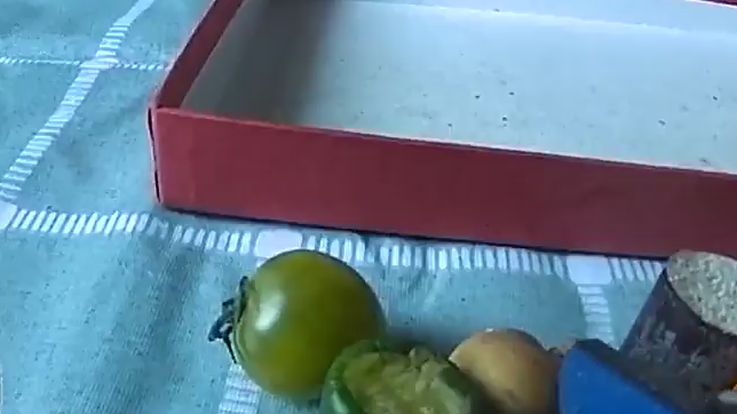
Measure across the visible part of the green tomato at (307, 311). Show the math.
Physical size ≈ 3.3 cm
Endpoints: (245, 370), (352, 269)
Size in the image = sqrt((352 - 245)^2 + (370 - 269)^2) = 147 px
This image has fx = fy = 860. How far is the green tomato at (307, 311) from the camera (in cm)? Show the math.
Depth = focal length * physical size / size in the image = 860 * 3.3 / 147 = 19.3 cm
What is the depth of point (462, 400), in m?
0.161
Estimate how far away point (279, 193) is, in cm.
24.5
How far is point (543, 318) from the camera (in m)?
0.217
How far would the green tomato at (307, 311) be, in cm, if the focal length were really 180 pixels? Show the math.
Depth = focal length * physical size / size in the image = 180 * 3.3 / 147 = 4.0 cm
